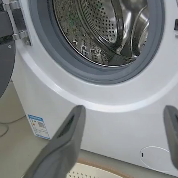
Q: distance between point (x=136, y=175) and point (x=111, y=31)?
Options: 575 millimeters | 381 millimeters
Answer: 575 millimeters
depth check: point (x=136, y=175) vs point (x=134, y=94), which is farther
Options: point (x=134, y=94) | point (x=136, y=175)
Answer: point (x=136, y=175)
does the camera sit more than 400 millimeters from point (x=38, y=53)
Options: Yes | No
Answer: Yes
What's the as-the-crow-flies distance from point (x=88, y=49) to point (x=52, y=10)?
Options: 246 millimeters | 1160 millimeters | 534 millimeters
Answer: 246 millimeters
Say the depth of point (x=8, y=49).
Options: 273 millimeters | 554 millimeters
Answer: 554 millimeters
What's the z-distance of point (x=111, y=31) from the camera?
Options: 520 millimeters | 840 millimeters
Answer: 840 millimeters
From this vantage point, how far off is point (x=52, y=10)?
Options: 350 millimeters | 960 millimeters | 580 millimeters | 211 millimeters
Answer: 580 millimeters
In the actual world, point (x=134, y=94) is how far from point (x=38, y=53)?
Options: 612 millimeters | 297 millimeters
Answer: 297 millimeters
